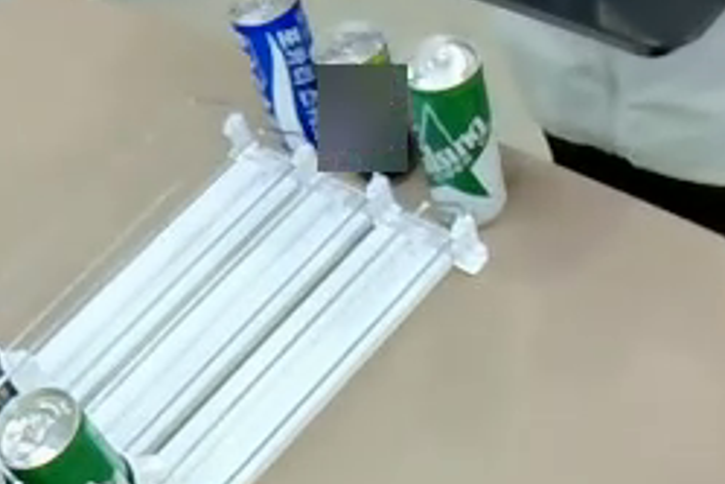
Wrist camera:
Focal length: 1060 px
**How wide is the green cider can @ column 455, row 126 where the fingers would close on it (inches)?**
about 1.9 in

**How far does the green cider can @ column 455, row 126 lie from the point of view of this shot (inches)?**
about 25.1 in

